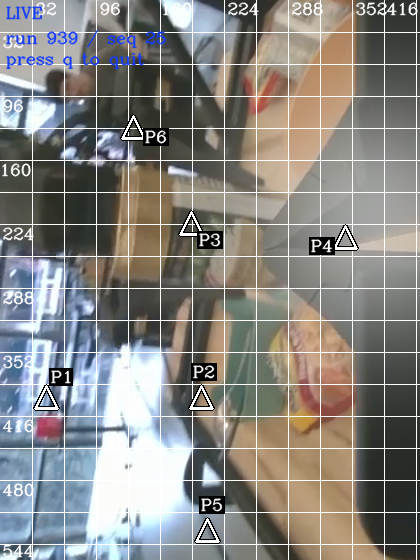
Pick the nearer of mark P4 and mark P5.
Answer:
mark P4
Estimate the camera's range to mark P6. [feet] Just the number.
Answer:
0.8
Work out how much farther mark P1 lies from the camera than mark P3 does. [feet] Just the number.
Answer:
13.2
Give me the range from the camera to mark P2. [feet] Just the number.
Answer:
2.3
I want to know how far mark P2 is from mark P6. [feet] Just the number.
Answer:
1.8
